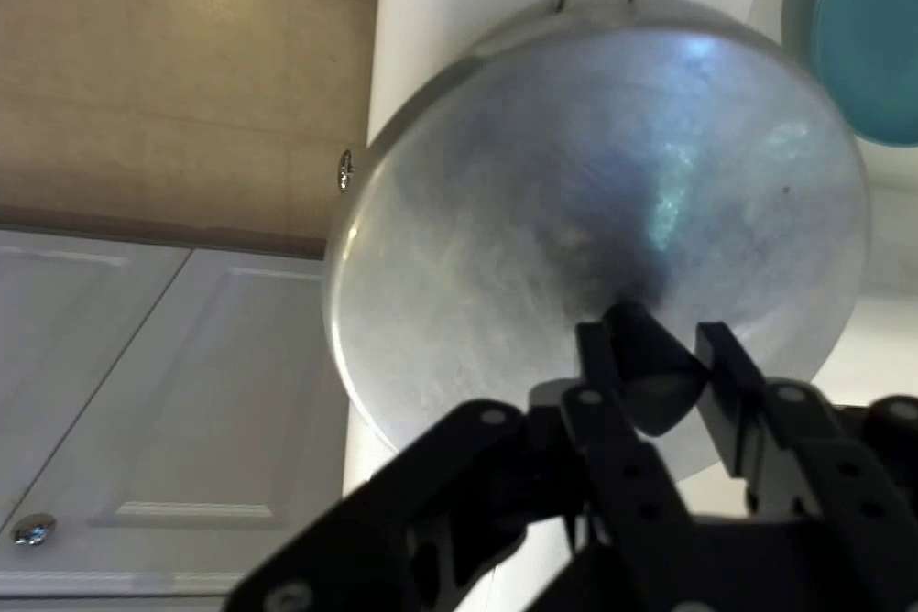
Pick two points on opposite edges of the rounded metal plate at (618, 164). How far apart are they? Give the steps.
Physical size ≈ 13.2 cm
Edges: (328, 256), (862, 165)
Apparent size = √((862 − 328)² + (256 − 165)²) = 542 px
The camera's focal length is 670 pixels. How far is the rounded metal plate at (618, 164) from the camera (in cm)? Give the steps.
Depth = focal length × physical size ÷ apparent size = 670 × 13.2 ÷ 542 = 16.3 cm
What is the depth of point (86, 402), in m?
0.72
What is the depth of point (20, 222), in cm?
112.5
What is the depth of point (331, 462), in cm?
70.8
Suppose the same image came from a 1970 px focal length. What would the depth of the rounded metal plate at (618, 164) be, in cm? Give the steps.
Depth = focal length × physical size ÷ apparent size = 1970 × 13.2 ÷ 542 = 48.0 cm
